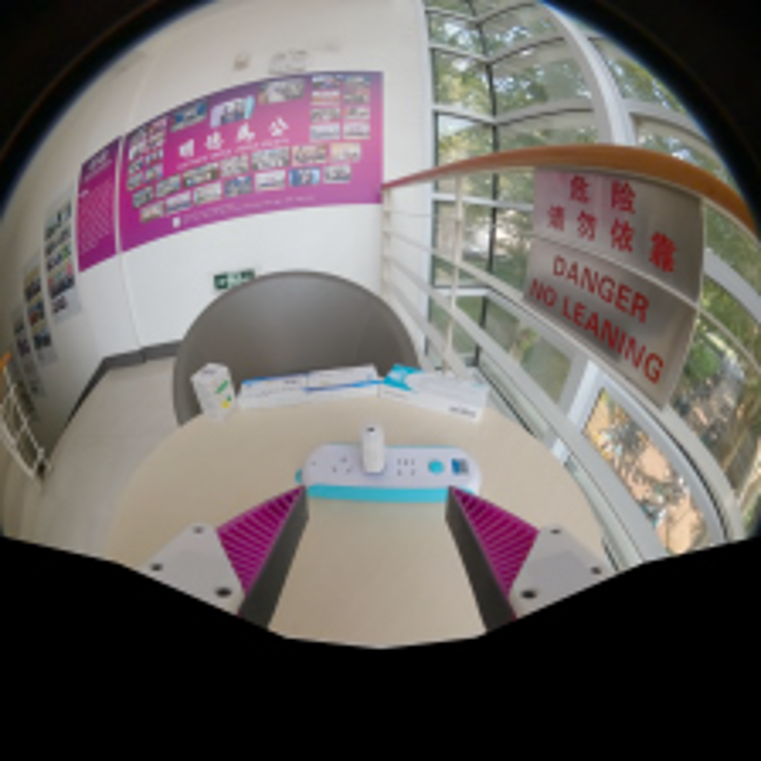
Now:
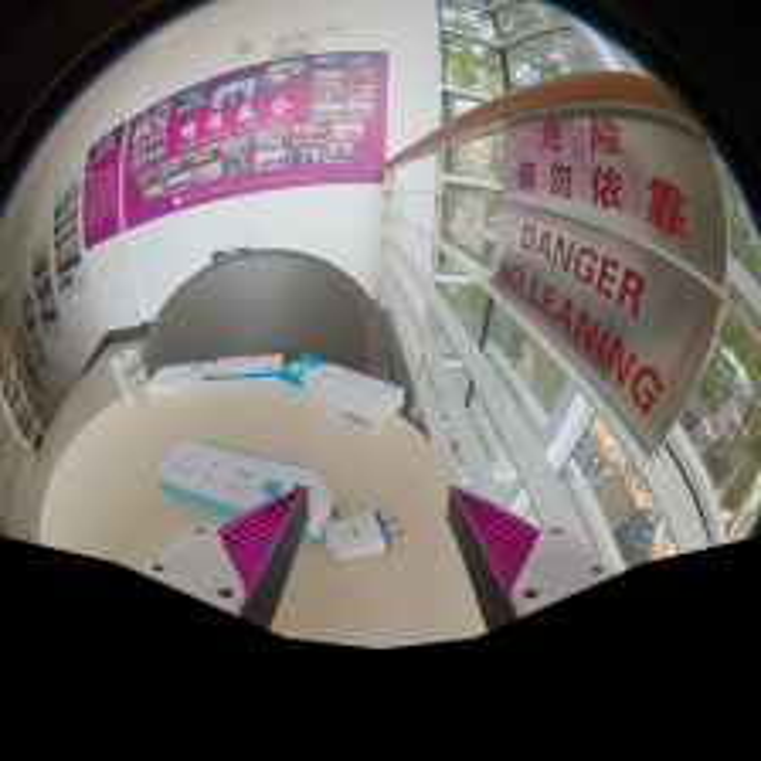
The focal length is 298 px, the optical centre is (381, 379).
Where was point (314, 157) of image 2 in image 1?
[314, 178]
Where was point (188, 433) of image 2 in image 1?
[309, 439]
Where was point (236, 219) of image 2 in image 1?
[238, 240]
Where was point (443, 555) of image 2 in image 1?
[552, 493]
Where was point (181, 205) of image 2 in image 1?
[181, 226]
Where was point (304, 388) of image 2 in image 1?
[412, 392]
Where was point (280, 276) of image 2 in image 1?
[309, 297]
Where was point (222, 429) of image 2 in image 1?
[346, 432]
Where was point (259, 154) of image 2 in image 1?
[260, 175]
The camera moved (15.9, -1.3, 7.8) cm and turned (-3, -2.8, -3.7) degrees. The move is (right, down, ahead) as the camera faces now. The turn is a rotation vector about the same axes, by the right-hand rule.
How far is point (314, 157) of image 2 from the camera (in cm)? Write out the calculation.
In image 1: (314, 178)
Lens distortion: too large to triangulate
Estimated depth ≈ 154.7 cm
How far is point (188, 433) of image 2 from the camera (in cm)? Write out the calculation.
In image 1: (309, 439)
Lens distortion: too large to triangulate
Estimated depth ≈ 30.9 cm
